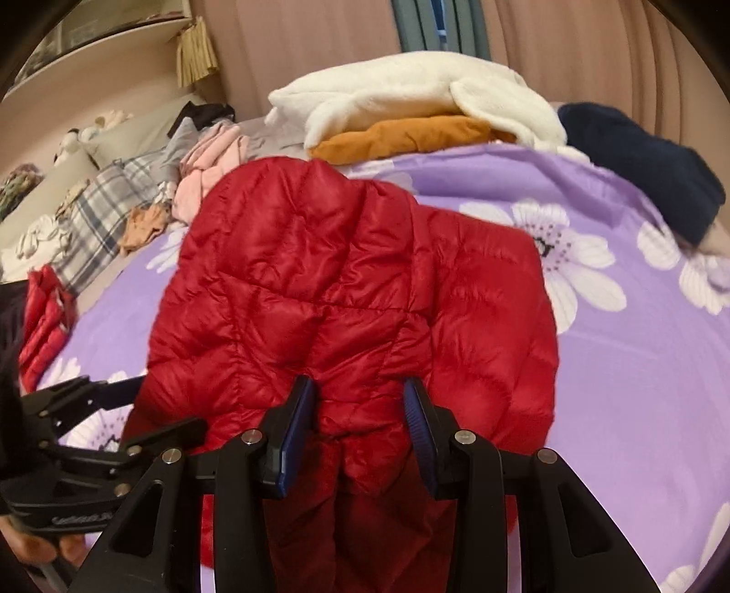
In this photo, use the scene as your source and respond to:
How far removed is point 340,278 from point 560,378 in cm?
17.1

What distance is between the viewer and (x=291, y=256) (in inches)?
5.19

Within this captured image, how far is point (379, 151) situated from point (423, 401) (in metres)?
0.411

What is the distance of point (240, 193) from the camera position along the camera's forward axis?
147 millimetres

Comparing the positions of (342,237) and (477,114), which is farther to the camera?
(477,114)

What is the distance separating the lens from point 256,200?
140mm

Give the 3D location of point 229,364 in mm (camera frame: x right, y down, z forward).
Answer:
(-69, 23, 135)

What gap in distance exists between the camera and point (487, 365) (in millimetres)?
117

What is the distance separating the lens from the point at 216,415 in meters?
0.133

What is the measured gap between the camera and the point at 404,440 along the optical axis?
4.53 inches

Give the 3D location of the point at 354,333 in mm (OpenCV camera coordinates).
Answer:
(-4, 6, 124)

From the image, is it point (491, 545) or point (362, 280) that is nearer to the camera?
point (491, 545)

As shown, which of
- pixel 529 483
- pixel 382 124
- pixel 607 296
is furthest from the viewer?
pixel 382 124

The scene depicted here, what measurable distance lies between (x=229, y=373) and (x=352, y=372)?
0.065m

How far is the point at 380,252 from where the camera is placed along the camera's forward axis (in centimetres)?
13.1

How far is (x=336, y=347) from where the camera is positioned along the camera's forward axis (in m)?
0.124

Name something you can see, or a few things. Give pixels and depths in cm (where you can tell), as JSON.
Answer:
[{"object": "plaid cloth", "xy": [100, 205]}, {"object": "orange garment", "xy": [410, 136], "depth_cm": 36.2}]

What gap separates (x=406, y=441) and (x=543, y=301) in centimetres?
10.8
